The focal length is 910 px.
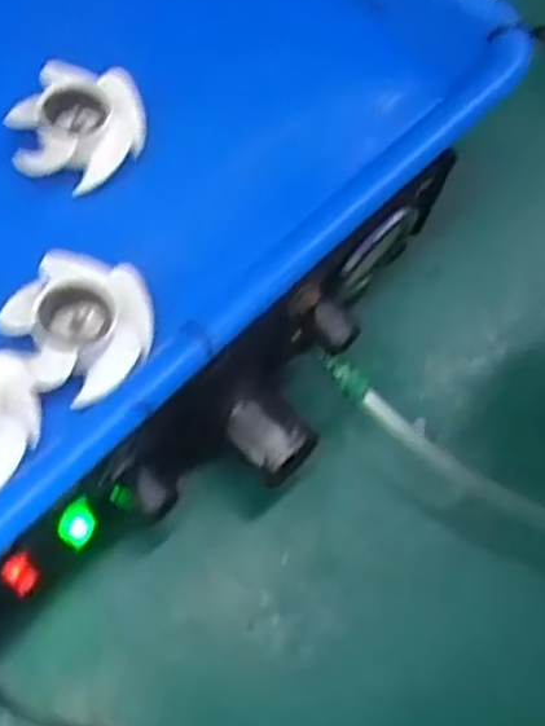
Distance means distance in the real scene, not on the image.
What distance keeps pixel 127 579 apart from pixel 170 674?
0.113 feet

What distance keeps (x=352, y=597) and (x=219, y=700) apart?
59 mm

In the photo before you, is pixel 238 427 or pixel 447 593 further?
pixel 447 593

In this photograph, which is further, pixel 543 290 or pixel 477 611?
pixel 543 290

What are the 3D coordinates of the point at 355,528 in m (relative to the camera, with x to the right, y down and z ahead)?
(0.030, 0.060, 0.342)

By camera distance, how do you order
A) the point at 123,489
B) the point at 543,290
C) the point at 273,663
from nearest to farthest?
the point at 123,489 < the point at 273,663 < the point at 543,290

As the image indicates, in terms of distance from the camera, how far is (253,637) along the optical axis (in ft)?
1.07

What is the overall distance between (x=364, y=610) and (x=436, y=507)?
0.147 ft

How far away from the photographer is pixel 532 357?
1.254ft

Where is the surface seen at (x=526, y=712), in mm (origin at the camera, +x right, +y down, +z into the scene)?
(86, 118, 328)

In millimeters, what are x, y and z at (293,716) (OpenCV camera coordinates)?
(6, 118, 319)

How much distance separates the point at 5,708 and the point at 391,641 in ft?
0.44

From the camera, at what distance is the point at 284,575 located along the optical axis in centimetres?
33.5

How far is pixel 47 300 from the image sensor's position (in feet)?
0.88

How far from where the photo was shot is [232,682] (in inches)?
12.56

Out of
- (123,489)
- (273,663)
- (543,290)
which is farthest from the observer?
(543,290)

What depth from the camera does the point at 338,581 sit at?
337 millimetres

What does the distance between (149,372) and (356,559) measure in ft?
0.40

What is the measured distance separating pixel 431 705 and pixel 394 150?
0.20m

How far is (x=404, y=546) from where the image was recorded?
342mm

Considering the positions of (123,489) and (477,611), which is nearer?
(123,489)

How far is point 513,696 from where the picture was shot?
1.086 ft

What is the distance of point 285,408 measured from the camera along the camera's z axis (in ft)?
1.04
